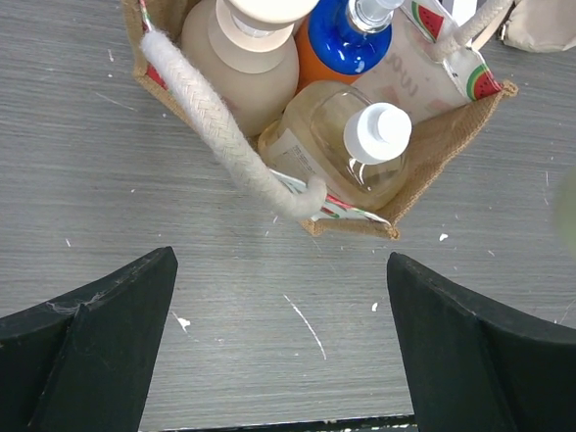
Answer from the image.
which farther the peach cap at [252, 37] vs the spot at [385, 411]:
spot at [385, 411]
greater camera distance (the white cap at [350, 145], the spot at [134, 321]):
white cap at [350, 145]
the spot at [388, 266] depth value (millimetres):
150
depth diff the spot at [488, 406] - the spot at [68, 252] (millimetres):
-249
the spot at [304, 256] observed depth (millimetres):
375
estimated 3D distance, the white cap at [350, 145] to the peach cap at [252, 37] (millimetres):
75
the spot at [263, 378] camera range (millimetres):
367
